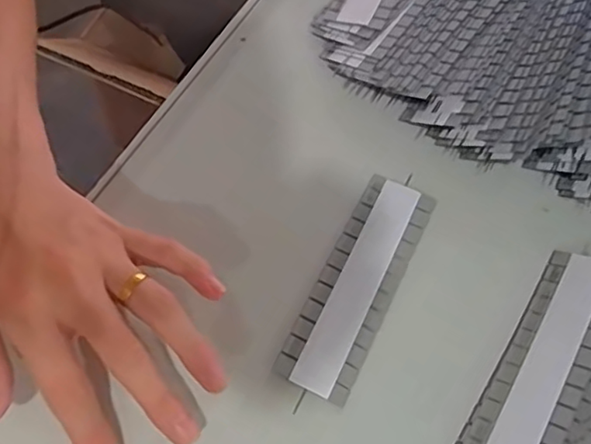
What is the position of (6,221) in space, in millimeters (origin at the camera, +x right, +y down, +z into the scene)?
(-128, 0, 276)

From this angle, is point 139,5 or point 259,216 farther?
point 139,5

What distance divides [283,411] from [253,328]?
4.2cm

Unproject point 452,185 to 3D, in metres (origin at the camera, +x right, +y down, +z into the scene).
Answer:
(0.090, -0.021, 0.355)

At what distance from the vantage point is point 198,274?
0.290 metres

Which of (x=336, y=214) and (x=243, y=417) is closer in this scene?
(x=243, y=417)

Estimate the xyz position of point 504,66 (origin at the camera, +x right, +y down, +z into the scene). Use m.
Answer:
(0.122, -0.091, 0.362)

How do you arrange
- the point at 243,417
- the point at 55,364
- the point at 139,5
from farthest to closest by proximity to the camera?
the point at 139,5, the point at 243,417, the point at 55,364

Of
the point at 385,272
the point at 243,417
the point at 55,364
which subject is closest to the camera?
the point at 55,364

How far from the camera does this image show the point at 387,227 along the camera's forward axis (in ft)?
1.102

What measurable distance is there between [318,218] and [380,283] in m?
0.049

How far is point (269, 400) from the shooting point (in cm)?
29.7

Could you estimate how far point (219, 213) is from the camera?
0.339m

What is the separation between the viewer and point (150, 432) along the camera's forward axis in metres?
0.283

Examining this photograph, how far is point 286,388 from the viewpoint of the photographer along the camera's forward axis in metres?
0.298

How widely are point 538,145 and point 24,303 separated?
0.274 metres

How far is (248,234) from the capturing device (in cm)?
33.4

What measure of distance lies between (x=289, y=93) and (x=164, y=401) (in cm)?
19.9

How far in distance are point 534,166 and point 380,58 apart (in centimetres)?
11.0

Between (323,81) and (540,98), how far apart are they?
0.415ft

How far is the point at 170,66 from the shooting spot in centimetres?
80.3

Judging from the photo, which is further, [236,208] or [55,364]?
[236,208]

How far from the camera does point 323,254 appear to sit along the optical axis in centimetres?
33.0
